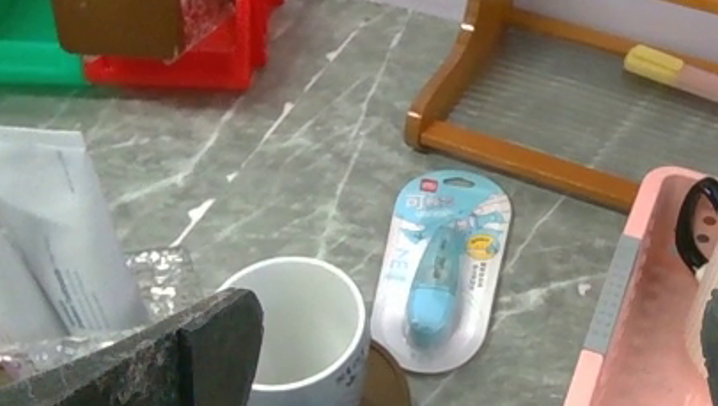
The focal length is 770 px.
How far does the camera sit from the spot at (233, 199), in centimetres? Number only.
55.4

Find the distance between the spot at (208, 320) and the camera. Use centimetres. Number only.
13.3

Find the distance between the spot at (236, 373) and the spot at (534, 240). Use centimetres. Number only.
38.7

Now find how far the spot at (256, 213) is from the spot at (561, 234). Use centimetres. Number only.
20.7

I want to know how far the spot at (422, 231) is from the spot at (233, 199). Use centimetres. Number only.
13.4

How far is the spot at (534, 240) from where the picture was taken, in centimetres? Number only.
50.6

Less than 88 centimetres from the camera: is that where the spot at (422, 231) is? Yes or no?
yes

